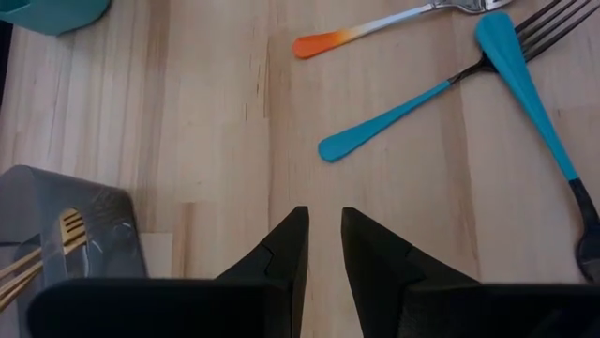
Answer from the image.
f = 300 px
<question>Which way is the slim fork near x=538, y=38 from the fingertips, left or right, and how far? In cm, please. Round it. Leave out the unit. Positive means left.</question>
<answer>-13</answer>
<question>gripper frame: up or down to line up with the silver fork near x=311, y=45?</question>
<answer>up</answer>
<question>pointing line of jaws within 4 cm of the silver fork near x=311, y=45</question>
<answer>No</answer>
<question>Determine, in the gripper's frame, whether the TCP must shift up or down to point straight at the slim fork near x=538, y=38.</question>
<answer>up</answer>
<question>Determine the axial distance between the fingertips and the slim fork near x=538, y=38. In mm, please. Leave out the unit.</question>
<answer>104</answer>
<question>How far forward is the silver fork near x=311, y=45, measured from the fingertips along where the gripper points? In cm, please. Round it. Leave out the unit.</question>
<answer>16</answer>
